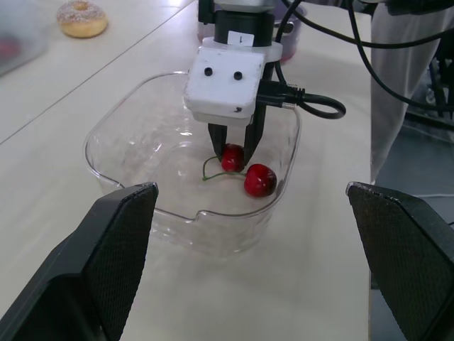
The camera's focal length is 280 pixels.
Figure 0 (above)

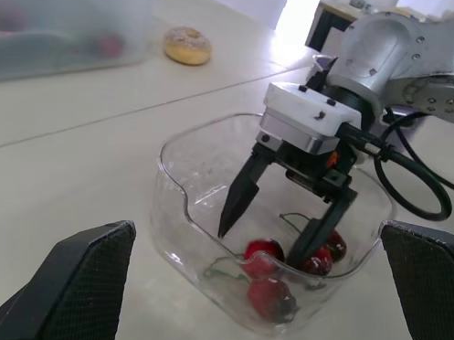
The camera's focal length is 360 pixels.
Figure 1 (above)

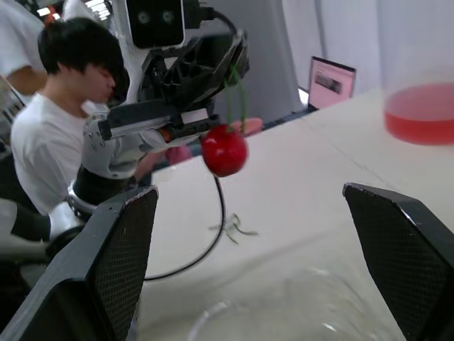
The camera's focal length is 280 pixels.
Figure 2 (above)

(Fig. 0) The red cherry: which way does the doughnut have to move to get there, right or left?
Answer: right
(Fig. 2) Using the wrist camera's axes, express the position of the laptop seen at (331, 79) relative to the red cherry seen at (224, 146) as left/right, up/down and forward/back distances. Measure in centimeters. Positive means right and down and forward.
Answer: +36.4, -30.8, +82.2
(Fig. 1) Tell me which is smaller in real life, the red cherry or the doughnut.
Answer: red cherry
